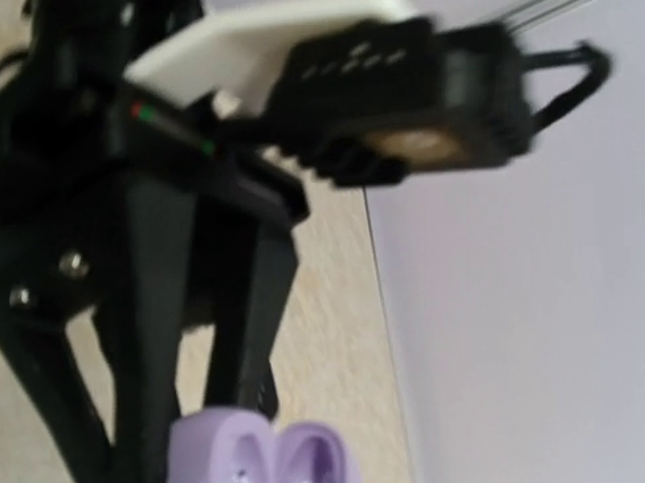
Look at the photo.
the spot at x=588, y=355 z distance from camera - 28.4 inches
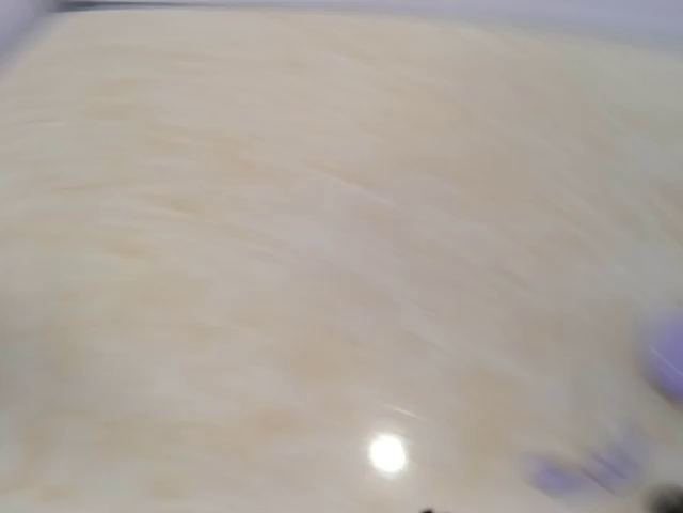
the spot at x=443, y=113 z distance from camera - 16.2 inches
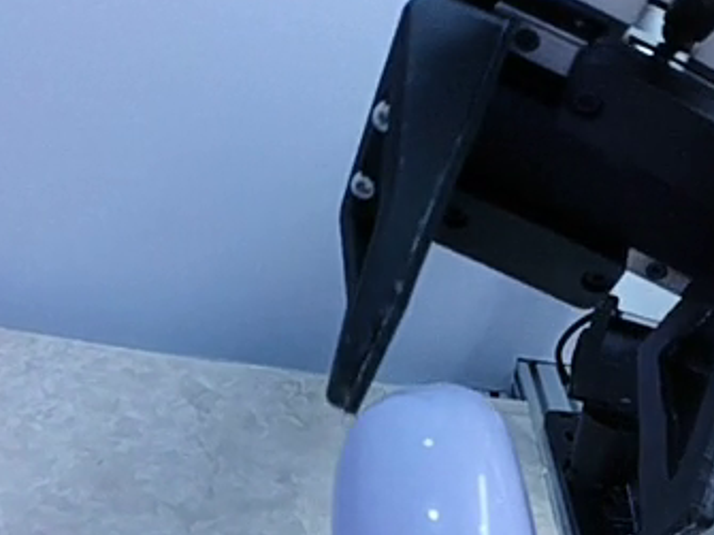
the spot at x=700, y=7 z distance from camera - 5.6 inches
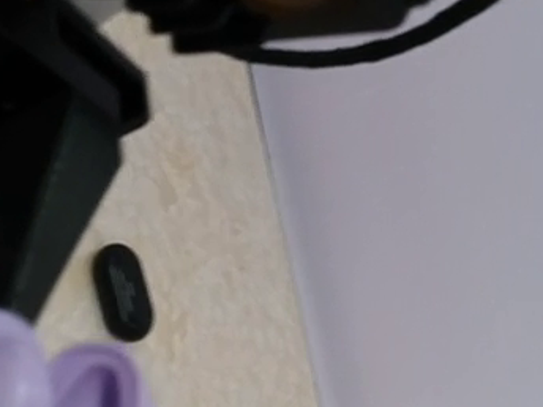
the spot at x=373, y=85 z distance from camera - 32.8 inches
